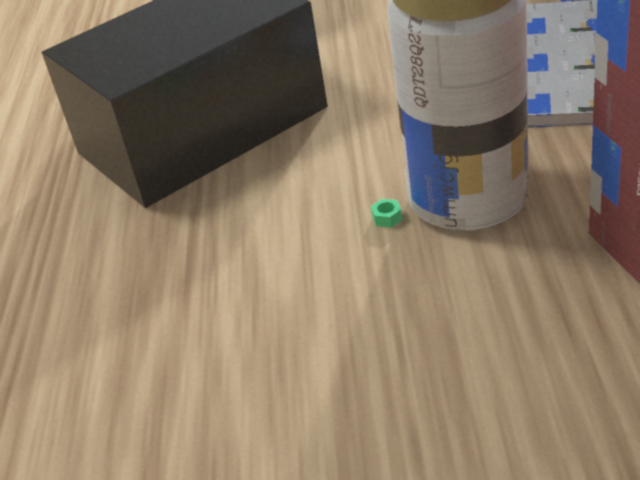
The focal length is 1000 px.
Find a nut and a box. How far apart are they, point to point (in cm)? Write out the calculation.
Nut: pixel (386, 213), depth ≈ 57.9 cm
Box: pixel (186, 87), depth ≈ 60.9 cm
Difference in the image plane ≈ 14.3 cm
Depth difference = 60.9 - 57.9 = 3.0 cm
Total distance = sqrt(difference in the image plane^2 + depth difference^2) = sqrt(14.3^2 + 3.0^2) = 14.6 cm
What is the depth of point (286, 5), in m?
0.640
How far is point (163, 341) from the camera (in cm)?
53.7
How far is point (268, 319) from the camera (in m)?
0.538
